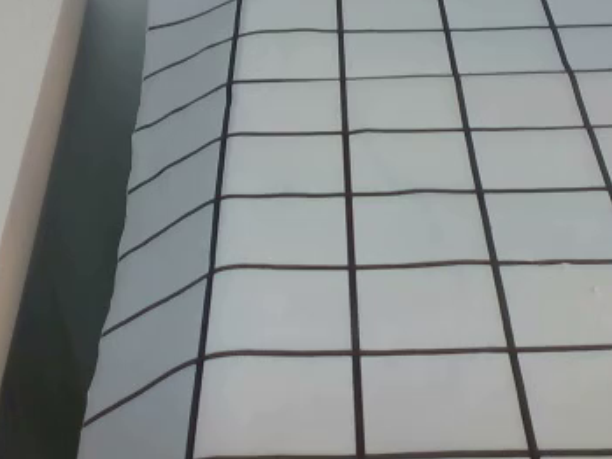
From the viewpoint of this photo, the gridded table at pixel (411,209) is 38.5 cm away.
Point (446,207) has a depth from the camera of 38.6 cm.
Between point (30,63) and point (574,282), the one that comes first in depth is point (574,282).
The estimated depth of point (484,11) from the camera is 49.5 cm.
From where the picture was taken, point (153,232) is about 39.4 cm away.
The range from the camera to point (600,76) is 45.2 cm.
